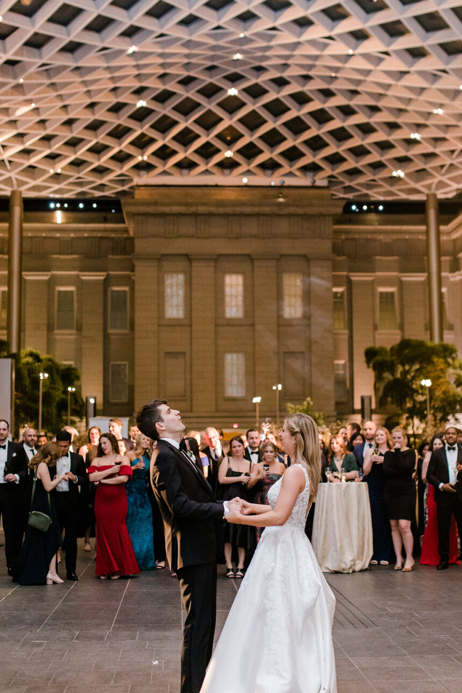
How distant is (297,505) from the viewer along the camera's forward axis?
4908mm

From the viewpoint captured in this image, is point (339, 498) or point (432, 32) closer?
point (339, 498)

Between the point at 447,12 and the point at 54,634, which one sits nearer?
the point at 54,634

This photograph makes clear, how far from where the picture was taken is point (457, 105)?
3911cm

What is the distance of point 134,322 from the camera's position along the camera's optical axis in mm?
52750

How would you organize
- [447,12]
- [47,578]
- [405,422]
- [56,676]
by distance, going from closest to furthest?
1. [56,676]
2. [47,578]
3. [447,12]
4. [405,422]

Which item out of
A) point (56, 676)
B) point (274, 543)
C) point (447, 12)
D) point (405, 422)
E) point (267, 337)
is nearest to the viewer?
point (274, 543)

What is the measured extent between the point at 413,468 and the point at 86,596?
182 inches

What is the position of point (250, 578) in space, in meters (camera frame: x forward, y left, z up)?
(4.82, -0.11, -1.33)

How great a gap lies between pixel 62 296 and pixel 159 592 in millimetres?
46839

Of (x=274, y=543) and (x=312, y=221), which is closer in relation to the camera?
(x=274, y=543)

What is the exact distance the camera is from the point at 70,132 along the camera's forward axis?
43789 millimetres

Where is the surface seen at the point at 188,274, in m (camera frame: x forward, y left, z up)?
(50.83, 2.57, 4.34)

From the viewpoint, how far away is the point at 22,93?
38.6 metres

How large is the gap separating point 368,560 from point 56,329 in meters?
45.2

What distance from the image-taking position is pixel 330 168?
4869 cm

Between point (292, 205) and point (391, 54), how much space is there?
51.3ft

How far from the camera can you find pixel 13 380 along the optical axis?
20541mm

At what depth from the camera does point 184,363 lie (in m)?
50.2

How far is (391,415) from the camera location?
46556 millimetres

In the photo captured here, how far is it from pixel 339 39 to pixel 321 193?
1728 cm

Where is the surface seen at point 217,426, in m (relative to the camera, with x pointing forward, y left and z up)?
(47.83, 0.78, -4.52)

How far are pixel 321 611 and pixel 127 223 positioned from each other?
161 ft
